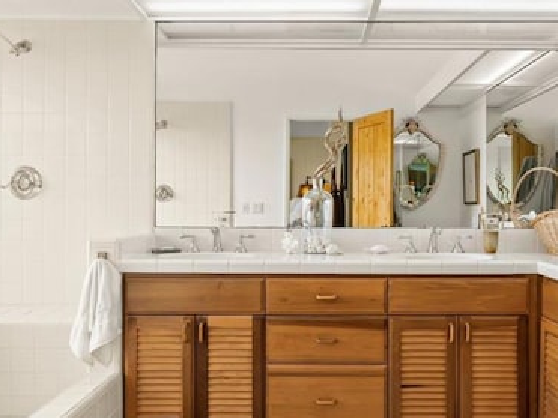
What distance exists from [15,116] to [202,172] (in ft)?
3.77

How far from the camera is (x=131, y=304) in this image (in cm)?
266

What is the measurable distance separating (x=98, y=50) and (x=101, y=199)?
0.86m

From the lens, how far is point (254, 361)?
261cm

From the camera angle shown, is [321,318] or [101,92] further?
[101,92]

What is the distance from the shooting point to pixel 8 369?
287 centimetres

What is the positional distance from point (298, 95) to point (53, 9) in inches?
56.3

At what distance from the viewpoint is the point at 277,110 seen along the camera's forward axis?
320 centimetres

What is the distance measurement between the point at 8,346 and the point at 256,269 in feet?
4.42

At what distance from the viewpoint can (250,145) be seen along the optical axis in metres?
3.19

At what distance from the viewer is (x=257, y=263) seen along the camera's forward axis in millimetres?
2620

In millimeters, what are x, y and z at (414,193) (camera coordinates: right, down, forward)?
(766, -89, 3154)

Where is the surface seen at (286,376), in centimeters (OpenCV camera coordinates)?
(4, 78, 260)

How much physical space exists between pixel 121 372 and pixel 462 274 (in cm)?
166

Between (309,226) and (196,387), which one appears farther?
(309,226)

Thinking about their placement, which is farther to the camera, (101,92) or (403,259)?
(101,92)

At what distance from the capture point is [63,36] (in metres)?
3.31

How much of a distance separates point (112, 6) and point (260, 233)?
148cm

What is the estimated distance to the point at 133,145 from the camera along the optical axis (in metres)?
3.27

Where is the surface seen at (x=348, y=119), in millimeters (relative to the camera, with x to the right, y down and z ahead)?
(394, -507, 3178)

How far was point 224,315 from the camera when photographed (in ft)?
8.62
